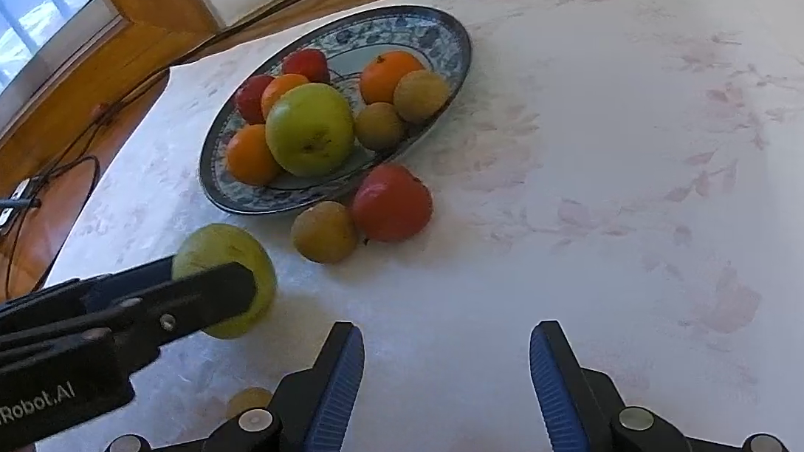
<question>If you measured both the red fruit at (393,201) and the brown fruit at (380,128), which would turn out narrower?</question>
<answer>the brown fruit</answer>
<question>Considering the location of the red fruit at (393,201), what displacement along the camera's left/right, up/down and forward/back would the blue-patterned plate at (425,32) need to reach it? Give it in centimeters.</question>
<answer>left 0.7 cm, down 11.0 cm, back 9.6 cm</answer>
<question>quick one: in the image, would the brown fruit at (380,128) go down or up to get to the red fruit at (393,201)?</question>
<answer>down</answer>
